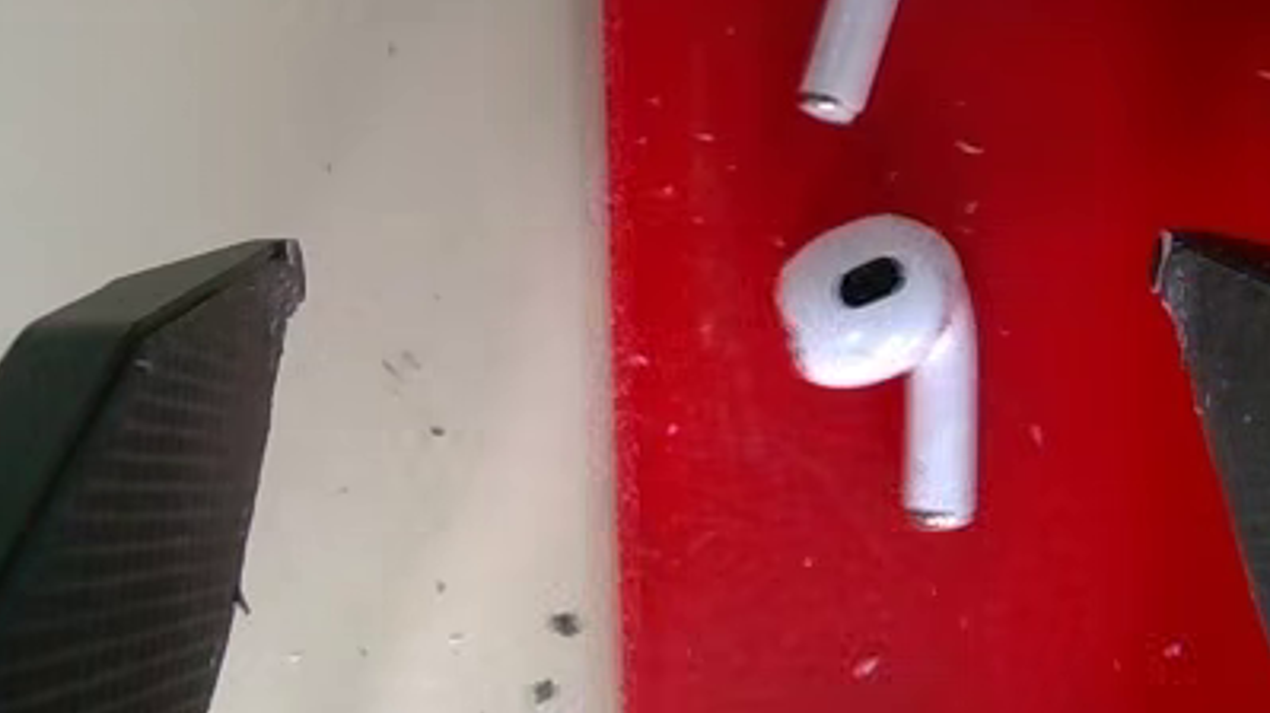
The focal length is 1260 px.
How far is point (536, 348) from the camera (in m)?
0.153
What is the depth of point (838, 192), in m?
0.150
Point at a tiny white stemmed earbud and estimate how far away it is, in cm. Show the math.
Pixel: (873, 300)
Opposite edges: (853, 225), (934, 529)
Size in pixels = sqrt((934 - 853)^2 + (529 - 225)^2) = 315 px
Real size ≈ 3.7 cm
Depth = focal length * real size / size in pixels = 1260 * 3.7 / 315 = 14.8 cm
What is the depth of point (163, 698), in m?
0.075
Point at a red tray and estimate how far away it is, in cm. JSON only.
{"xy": [924, 685], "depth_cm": 15.1}
